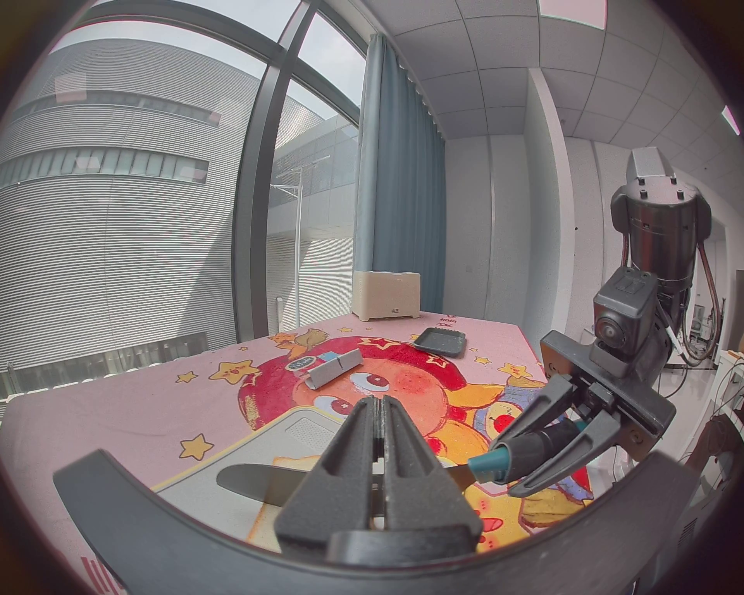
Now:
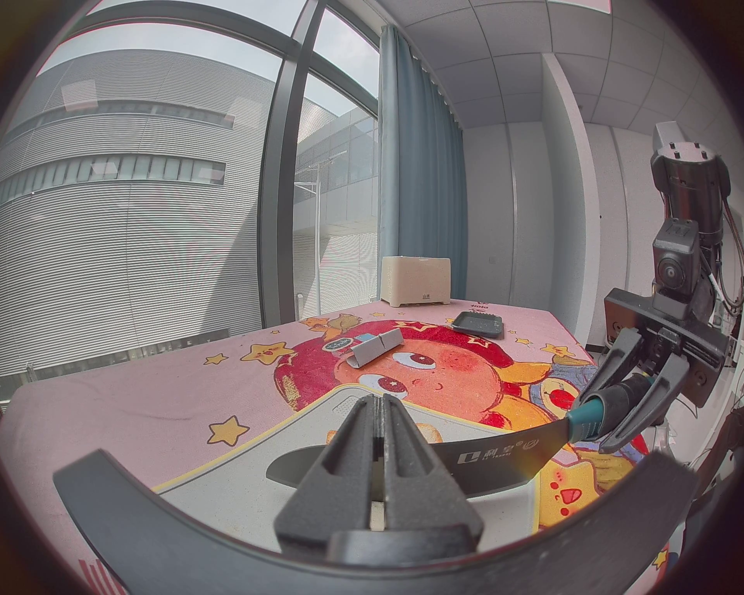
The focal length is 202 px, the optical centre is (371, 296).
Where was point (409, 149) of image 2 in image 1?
[388, 161]
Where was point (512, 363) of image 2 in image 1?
[464, 385]
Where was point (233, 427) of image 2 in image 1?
[200, 443]
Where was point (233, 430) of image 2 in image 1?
[201, 446]
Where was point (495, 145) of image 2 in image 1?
[475, 157]
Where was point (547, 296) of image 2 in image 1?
[522, 307]
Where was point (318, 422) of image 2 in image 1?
[271, 442]
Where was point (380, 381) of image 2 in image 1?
[333, 403]
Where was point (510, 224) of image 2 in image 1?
[487, 234]
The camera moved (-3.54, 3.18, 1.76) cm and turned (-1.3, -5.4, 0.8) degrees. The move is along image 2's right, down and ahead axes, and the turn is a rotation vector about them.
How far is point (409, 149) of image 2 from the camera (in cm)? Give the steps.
In image 1: (388, 161)
Lens distortion: too large to triangulate
Depth by eye ≈ 100.8 cm
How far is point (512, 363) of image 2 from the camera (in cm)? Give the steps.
In image 1: (464, 385)
Lens distortion: too large to triangulate
Depth by eye ≈ 25.9 cm
